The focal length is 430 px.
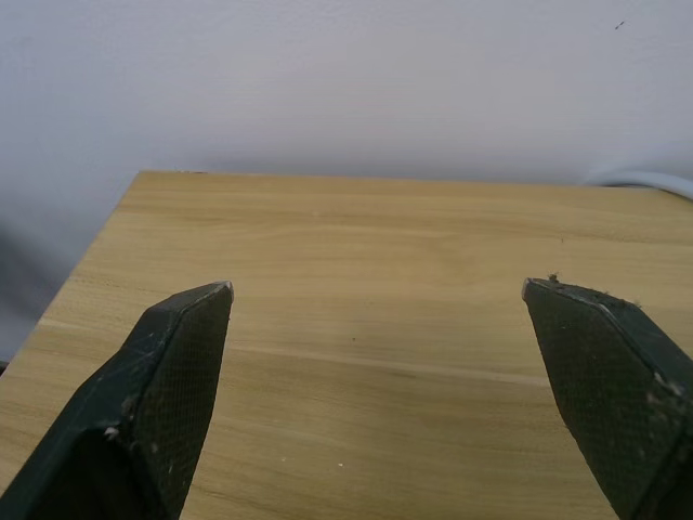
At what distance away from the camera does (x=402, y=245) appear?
228 mm

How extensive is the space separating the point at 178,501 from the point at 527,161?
0.901ft

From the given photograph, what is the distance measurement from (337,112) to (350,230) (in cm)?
8.4

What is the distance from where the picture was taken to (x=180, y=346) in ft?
0.230

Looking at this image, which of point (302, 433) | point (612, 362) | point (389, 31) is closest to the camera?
point (612, 362)

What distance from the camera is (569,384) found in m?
0.082

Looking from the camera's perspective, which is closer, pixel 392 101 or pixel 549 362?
pixel 549 362

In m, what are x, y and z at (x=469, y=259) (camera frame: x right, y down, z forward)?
(0.063, 0.000, 0.220)

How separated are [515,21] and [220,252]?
0.195 metres

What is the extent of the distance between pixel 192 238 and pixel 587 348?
214mm

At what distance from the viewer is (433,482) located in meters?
0.140

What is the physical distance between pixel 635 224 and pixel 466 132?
0.110 meters

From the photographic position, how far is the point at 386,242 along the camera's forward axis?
9.07 inches

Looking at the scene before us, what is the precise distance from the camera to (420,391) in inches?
6.41

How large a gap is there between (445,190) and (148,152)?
0.733ft

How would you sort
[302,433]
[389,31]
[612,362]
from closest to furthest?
[612,362], [302,433], [389,31]

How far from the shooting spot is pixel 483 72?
0.780ft

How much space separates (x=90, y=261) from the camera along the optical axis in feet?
0.759

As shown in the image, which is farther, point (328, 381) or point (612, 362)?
point (328, 381)

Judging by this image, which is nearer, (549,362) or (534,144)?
(549,362)

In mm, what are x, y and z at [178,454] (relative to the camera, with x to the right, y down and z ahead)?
(-27, 31, 67)

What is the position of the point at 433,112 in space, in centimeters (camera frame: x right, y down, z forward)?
(5.3, -9.0, 26.1)

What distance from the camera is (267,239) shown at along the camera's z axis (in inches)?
9.33
